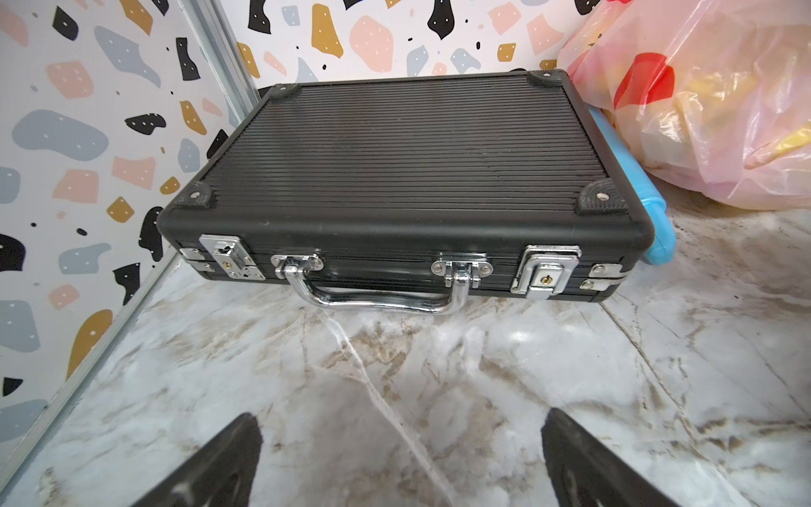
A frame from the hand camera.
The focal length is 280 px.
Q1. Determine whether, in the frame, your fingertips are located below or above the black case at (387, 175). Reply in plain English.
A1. In the frame, the fingertips are below the black case at (387, 175).

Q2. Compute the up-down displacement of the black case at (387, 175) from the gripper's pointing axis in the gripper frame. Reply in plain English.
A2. Around 53 millimetres up, I think.

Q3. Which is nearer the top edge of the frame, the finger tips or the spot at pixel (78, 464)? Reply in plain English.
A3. The finger tips are closer to the top edge than the spot at pixel (78, 464).

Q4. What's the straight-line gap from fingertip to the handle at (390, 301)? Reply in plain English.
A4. Close to 90 millimetres.

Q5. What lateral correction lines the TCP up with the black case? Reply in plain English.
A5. From here, 9 millimetres to the left.

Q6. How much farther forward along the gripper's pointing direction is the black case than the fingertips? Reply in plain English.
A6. Roughly 124 millimetres ahead of the tips.

